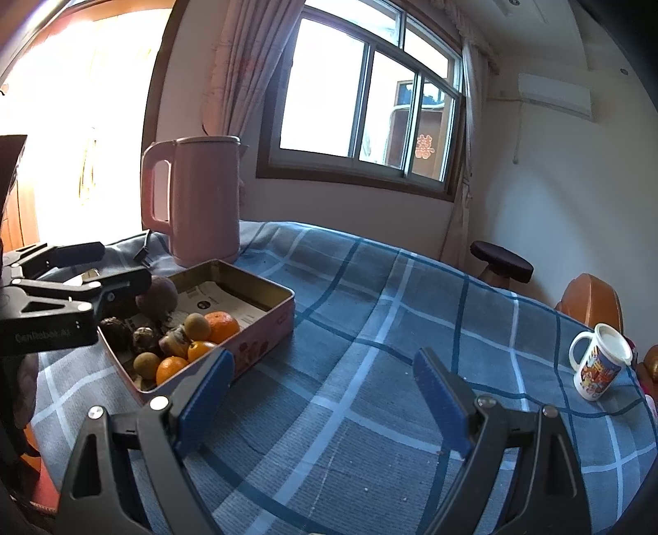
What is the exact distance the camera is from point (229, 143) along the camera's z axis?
34.9cm

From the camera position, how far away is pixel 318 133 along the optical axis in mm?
1261

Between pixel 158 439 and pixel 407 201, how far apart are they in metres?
1.958

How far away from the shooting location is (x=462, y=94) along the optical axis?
156.1cm

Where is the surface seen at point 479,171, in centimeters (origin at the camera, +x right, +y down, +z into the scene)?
(162.0, -112.5, 201.9)

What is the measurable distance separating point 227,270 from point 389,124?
171.0cm

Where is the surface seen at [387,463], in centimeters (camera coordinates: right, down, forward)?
(5.2, 14.3, 15.5)

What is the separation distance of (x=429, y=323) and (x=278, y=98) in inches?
46.64

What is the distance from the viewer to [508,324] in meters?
0.319

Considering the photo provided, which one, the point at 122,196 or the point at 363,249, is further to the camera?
the point at 122,196

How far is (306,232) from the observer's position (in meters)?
0.480

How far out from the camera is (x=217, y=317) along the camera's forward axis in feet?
0.779

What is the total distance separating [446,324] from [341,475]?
0.269m

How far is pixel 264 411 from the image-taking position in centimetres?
19.1

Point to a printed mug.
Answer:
(598, 362)

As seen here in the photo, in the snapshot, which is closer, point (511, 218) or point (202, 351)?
point (202, 351)

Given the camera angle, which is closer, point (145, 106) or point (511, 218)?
point (145, 106)

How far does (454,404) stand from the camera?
2.83 inches
